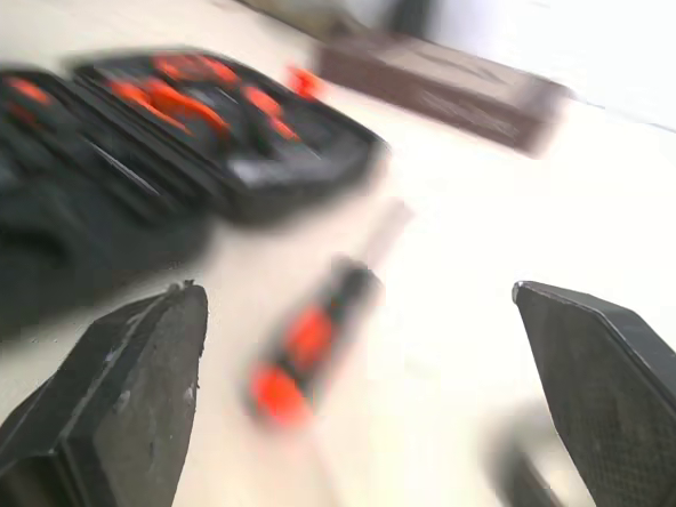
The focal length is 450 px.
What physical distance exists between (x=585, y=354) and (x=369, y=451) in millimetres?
115

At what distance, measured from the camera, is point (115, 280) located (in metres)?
0.202

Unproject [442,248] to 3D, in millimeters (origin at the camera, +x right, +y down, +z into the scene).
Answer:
(65, -3, 281)

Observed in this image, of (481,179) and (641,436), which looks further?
(481,179)

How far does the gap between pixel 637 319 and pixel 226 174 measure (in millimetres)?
237

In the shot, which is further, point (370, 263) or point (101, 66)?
point (101, 66)

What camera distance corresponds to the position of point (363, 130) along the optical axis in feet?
1.130

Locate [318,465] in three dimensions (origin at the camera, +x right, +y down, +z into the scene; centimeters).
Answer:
(-0.7, 7.7, 16.3)

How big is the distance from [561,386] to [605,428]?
0.013 m

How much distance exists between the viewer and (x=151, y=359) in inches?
2.64

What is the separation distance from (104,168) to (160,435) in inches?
9.43

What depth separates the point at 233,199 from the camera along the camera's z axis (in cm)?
25.9

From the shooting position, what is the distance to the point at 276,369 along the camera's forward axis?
0.171 meters

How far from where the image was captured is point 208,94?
1.188 ft

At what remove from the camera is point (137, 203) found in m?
0.244

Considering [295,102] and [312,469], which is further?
[295,102]

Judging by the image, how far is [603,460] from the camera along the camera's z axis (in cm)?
7.1

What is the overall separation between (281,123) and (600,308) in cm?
29.3

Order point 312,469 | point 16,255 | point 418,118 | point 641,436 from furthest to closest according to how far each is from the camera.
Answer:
1. point 418,118
2. point 16,255
3. point 312,469
4. point 641,436

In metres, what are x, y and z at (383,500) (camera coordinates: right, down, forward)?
(0.016, 0.086, 0.156)

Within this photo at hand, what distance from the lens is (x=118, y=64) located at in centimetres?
37.5

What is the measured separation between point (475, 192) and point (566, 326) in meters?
0.284

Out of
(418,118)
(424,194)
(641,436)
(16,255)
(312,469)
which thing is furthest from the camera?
(418,118)
